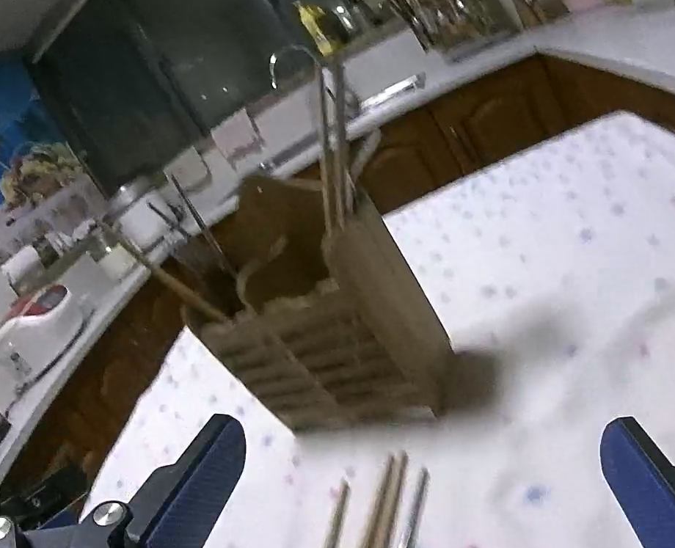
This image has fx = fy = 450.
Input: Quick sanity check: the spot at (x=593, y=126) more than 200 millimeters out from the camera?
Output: Yes.
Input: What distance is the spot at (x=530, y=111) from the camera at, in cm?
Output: 115.9
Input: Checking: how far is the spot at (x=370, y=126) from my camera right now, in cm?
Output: 127.3
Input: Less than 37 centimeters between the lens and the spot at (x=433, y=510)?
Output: Yes.
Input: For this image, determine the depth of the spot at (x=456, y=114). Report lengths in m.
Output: 1.212
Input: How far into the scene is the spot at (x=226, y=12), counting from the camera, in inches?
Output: 72.0
